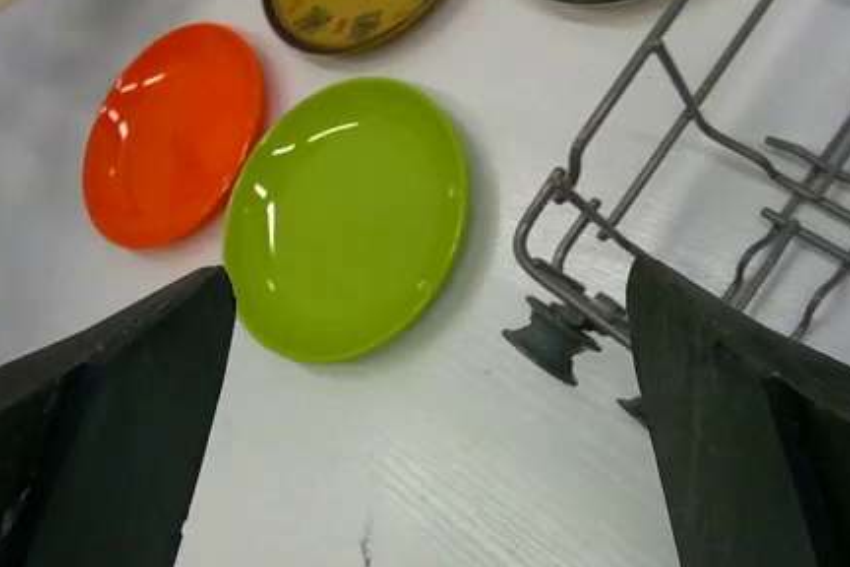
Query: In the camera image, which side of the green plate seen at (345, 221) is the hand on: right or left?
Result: Right
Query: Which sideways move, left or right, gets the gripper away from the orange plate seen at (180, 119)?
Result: Right
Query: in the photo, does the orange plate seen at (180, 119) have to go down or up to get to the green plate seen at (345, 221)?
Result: Down
